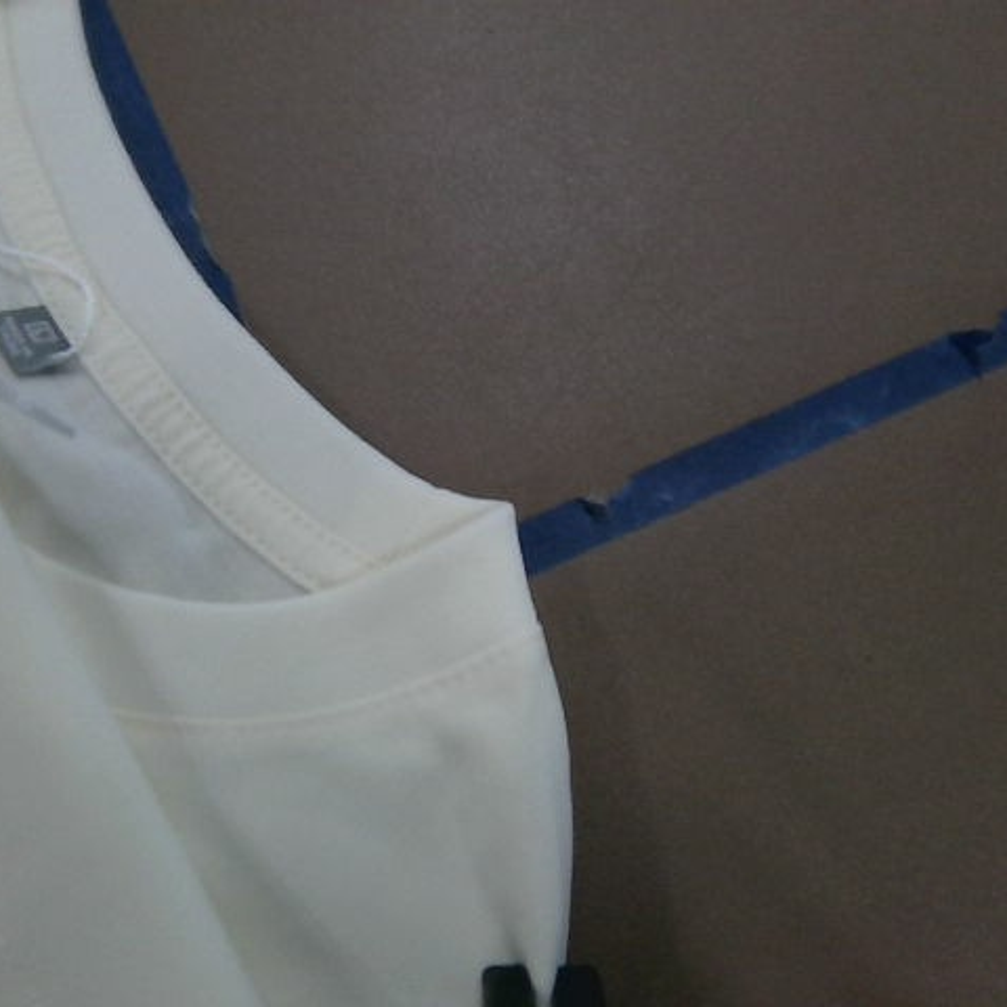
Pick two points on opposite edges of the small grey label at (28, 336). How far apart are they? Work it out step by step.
Real size ≈ 1.2 cm
Opposite edges: (3, 351), (56, 322)
Size in the image = √((56 - 3)² + (351 - 322)²) = 60 px
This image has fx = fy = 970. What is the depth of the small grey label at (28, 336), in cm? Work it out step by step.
Distance = focal length · real size / size in the image = 970 · 1.2 / 60 = 19.4 cm
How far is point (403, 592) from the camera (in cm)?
17.1
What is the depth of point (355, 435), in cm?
18.6
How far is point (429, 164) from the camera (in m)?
0.204
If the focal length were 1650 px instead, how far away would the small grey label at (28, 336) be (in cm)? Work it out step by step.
Distance = focal length · real size / size in the image = 1650 · 1.2 / 60 = 33.0 cm
